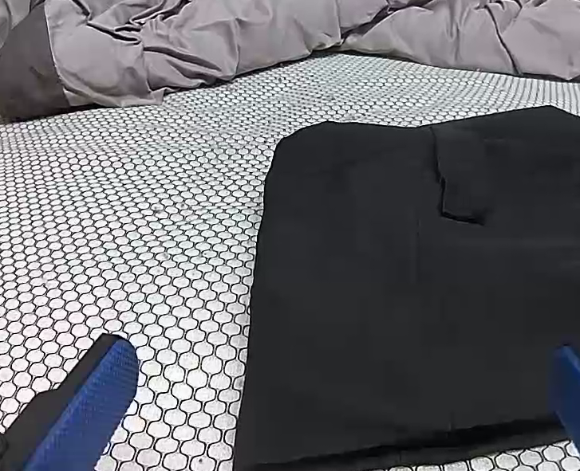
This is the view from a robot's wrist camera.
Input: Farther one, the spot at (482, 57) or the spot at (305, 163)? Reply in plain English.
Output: Of the spot at (482, 57) and the spot at (305, 163), the camera is farther from the spot at (482, 57).
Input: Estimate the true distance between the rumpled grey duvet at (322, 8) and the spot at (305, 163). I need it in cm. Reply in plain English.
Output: The distance separating the rumpled grey duvet at (322, 8) and the spot at (305, 163) is roughly 40.7 cm.
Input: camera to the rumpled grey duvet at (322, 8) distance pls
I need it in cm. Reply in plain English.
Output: The rumpled grey duvet at (322, 8) appears at a camera distance of 65.4 cm.
